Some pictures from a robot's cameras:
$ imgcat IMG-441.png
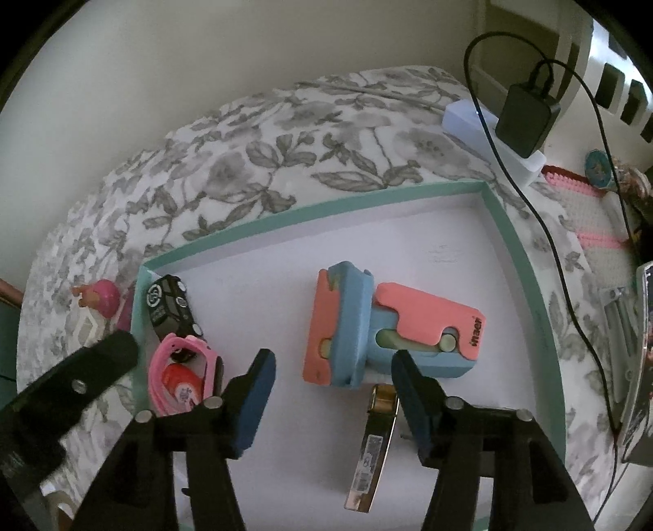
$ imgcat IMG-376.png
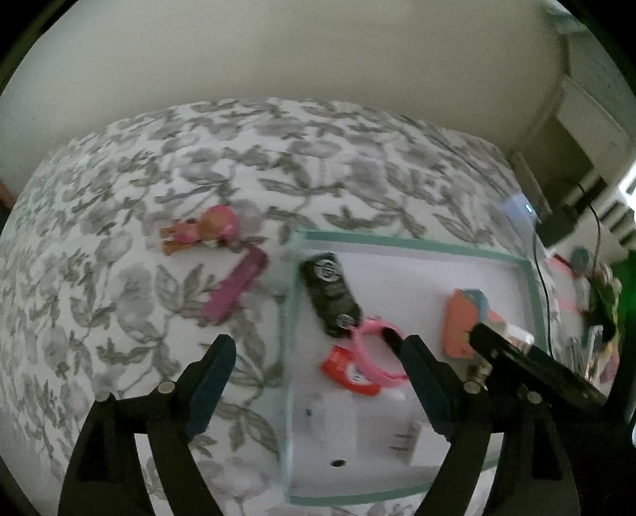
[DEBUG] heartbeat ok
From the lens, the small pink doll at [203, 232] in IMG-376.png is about 20 centimetres away.
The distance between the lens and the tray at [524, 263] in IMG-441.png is 13 centimetres.
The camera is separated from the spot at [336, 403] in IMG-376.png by 15 centimetres.
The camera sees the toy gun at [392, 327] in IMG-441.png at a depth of 13 centimetres.
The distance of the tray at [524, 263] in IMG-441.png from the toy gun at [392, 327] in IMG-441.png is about 10 centimetres.
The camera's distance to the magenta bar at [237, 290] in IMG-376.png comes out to 20 centimetres.
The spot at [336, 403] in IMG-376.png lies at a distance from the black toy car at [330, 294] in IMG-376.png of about 8 centimetres.
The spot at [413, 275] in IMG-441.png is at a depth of 16 centimetres.
